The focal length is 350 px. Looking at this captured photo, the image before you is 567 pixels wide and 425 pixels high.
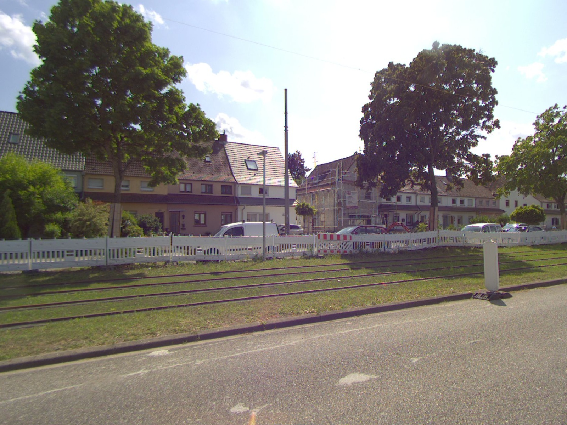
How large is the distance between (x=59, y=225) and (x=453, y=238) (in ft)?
77.2

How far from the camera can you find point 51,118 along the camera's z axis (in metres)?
11.5

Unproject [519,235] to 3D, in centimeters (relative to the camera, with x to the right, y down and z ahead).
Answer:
(1731, 164, 2468)

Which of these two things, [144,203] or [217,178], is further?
[217,178]

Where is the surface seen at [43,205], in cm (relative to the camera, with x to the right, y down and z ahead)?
(-1383, -38, 2091)

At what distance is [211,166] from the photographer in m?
34.8

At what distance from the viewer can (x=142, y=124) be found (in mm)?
12894

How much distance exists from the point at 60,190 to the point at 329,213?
26523mm

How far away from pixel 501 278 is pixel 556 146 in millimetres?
25681

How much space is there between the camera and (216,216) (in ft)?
109

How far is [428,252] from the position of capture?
17893 mm

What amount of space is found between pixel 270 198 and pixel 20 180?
20.0 m

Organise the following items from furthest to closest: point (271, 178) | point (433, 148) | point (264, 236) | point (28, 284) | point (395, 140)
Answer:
point (271, 178), point (433, 148), point (395, 140), point (264, 236), point (28, 284)

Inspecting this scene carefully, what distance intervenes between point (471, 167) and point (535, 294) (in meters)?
17.1

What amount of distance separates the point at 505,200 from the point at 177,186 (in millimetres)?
51519

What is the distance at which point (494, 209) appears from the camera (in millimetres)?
52871

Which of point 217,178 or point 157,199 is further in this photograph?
point 217,178

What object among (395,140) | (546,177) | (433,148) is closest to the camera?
(395,140)

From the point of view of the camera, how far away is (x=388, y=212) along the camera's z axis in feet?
142

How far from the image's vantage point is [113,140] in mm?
14067

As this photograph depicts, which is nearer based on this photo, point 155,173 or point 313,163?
point 155,173

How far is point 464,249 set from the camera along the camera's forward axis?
19.4 meters

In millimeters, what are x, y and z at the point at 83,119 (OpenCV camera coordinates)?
(-6361, -2838, 11497)
